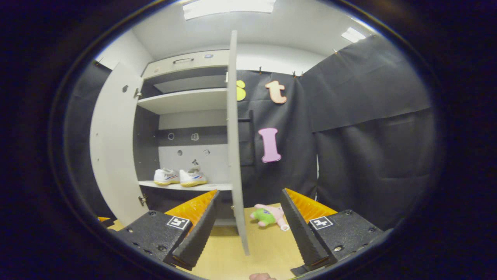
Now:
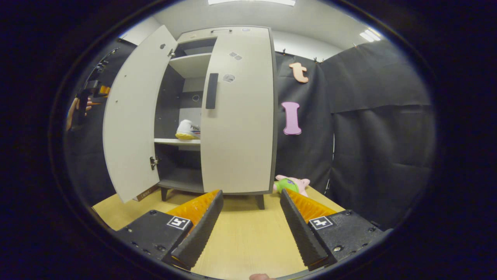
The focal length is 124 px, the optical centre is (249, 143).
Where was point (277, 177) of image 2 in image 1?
[255, 206]
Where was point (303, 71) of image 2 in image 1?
[281, 90]
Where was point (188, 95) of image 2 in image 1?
[164, 134]
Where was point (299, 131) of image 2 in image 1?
[278, 157]
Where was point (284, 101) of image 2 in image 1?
[260, 128]
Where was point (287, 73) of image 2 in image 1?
[263, 95]
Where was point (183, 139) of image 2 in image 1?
[161, 185]
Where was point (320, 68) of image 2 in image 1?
[300, 83]
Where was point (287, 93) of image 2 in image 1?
[264, 118]
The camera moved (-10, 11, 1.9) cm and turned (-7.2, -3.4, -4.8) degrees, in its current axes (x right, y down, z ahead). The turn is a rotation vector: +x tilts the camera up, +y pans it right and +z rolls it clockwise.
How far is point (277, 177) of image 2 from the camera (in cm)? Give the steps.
Match in image 1: (255, 206)
Lens distortion: too large to triangulate
Estimated depth ≈ 61.3 cm
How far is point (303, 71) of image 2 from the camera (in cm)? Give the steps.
Match in image 1: (281, 90)
Lens distortion: too large to triangulate
Estimated depth ≈ 80.3 cm
